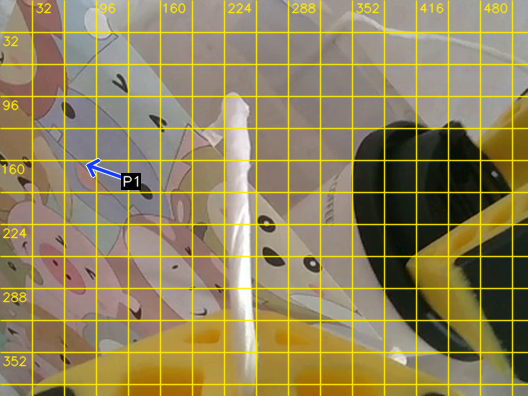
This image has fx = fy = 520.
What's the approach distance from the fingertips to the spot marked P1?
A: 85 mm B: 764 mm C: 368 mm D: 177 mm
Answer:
A
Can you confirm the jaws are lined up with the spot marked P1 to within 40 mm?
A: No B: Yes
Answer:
A
